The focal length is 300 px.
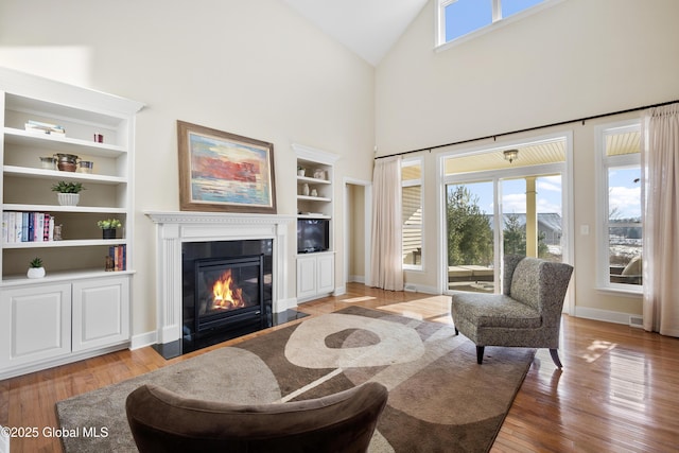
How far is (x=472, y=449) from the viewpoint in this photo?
164 centimetres

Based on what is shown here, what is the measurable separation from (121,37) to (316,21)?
3050mm

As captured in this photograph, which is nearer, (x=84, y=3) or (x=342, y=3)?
(x=84, y=3)

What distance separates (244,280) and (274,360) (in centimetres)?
149

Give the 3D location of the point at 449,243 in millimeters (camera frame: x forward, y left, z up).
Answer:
(5348, -1956, -302)

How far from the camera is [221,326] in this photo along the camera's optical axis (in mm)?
3635

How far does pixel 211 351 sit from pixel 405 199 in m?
4.27

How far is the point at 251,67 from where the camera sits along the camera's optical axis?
13.6 ft

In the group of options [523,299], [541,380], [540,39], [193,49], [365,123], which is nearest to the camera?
[541,380]

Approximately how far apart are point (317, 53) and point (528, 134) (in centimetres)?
358

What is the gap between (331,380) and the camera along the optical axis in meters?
2.38

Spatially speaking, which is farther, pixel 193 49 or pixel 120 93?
pixel 193 49

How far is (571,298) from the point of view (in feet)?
13.6

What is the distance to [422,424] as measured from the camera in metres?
1.84

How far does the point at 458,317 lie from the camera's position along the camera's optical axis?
3.07 m

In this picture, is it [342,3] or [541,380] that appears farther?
[342,3]

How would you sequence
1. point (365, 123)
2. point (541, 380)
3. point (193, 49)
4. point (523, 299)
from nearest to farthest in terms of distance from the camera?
point (541, 380) → point (523, 299) → point (193, 49) → point (365, 123)

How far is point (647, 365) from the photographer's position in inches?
104

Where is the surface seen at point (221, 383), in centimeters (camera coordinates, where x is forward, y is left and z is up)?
(231, 91, -121)

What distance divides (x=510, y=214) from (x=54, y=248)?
5.76 metres

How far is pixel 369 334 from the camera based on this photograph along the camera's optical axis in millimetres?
3338

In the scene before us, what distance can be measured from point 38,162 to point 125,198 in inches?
28.9

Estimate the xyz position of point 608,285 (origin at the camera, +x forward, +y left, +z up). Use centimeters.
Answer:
(393, -352, -78)
